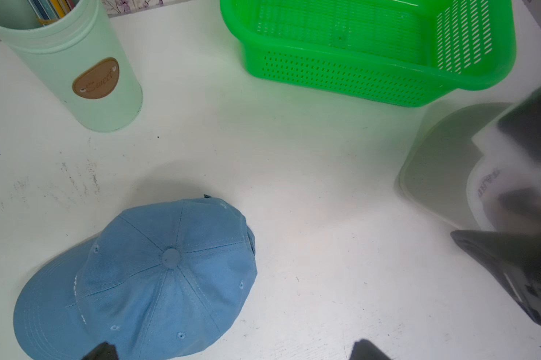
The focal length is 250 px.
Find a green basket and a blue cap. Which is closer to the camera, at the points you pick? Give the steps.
Green basket: pixel (345, 75), depth ≈ 34.2 cm
Blue cap: pixel (163, 286), depth ≈ 21.2 cm
Compare the depths: 21.2 < 34.2
Closer: blue cap
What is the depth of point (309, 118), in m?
0.382
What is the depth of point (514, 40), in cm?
30.8
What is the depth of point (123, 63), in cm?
30.5
